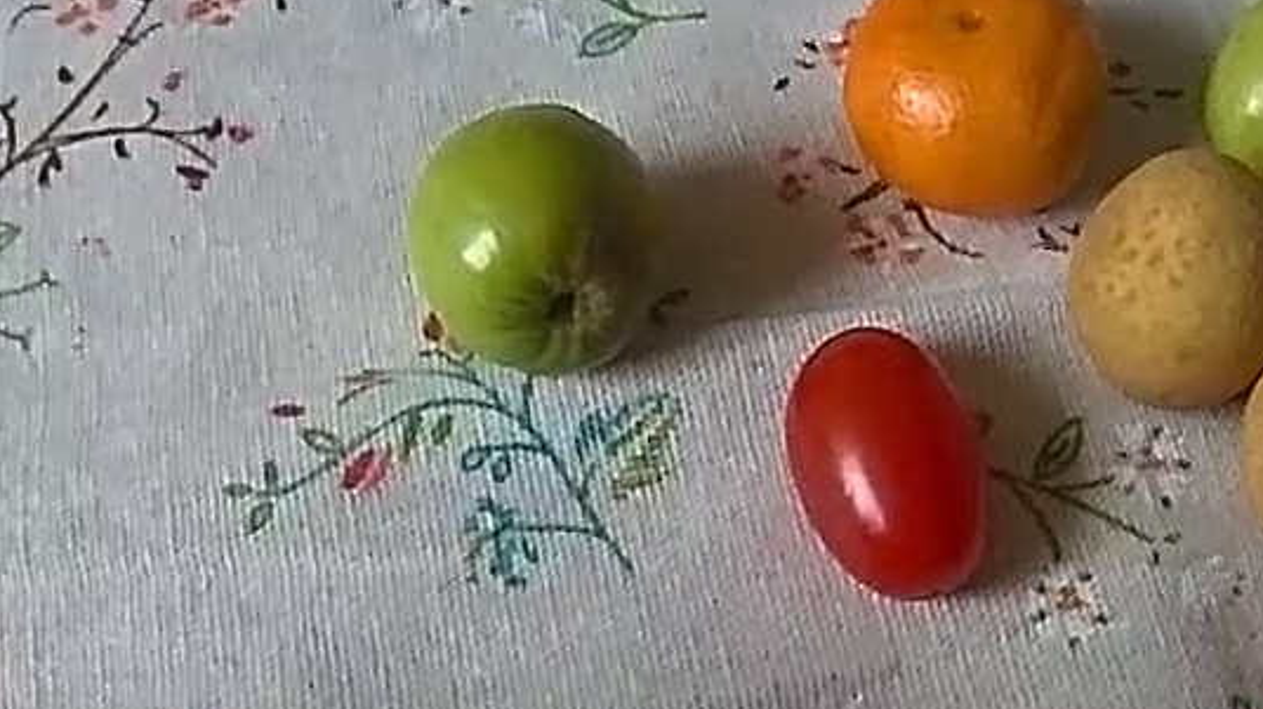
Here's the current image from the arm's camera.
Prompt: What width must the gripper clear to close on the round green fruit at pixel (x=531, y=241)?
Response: About 2.7 centimeters, judging by the image.

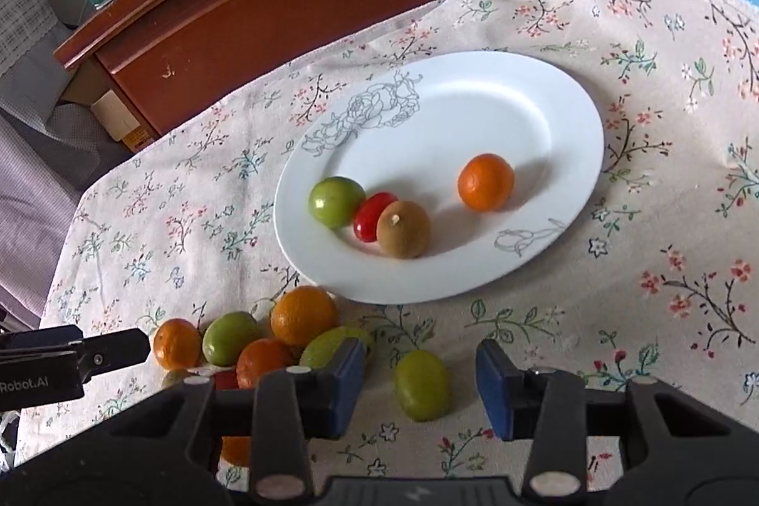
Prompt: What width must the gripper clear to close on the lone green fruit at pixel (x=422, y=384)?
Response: About 2.4 centimeters, judging by the image.

